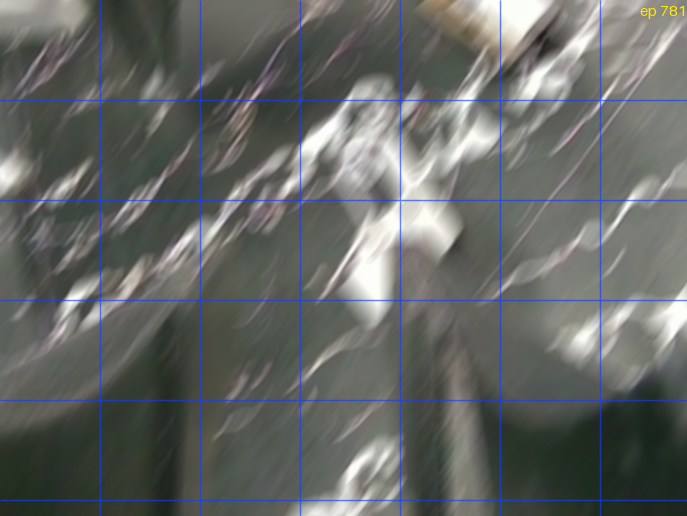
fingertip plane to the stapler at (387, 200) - 9.6 cm
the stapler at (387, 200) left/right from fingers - 2.2 cm right
